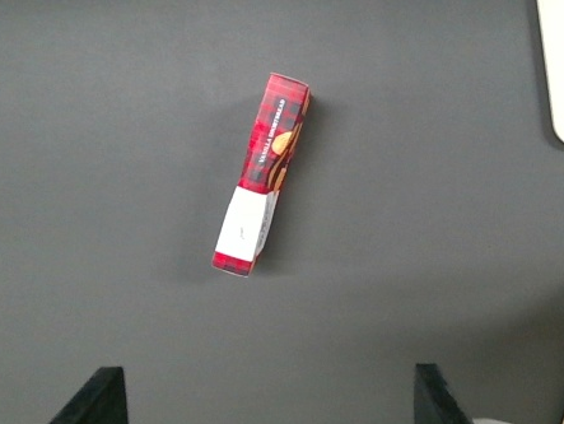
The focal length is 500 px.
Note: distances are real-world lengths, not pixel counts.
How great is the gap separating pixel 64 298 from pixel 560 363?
2.107 ft

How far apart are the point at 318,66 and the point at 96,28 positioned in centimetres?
27.2

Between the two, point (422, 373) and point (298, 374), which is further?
point (298, 374)

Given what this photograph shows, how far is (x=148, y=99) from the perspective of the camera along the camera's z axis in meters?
0.606

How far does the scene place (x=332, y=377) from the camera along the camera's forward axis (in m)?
0.635

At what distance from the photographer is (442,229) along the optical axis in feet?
1.977

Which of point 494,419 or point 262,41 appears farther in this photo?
point 494,419

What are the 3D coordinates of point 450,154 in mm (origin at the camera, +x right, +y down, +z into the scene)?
(204, -70, 591)

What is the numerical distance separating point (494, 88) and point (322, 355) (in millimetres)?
393

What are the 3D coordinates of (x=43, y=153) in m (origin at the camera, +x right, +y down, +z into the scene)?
(-0.295, -0.073, 0.623)

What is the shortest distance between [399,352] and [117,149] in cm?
43.5

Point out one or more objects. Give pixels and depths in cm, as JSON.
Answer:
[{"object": "red cookie box", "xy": [261, 175], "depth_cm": 52.7}]

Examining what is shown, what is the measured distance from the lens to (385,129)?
1.943 ft

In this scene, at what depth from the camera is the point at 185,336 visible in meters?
0.641

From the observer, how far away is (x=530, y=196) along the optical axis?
1.937 feet

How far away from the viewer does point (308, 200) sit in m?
0.609

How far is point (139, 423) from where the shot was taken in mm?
662

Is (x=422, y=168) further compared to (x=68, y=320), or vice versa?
(x=68, y=320)
